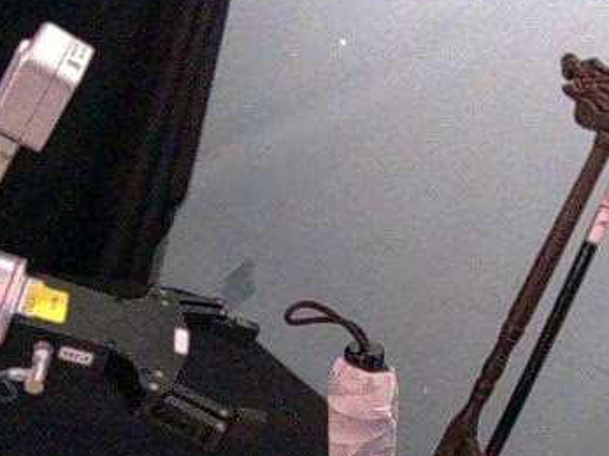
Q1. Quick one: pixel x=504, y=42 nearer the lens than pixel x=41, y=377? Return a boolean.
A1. false

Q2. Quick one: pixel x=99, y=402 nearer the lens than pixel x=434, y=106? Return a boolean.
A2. true

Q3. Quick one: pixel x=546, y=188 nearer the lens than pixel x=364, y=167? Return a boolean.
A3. true

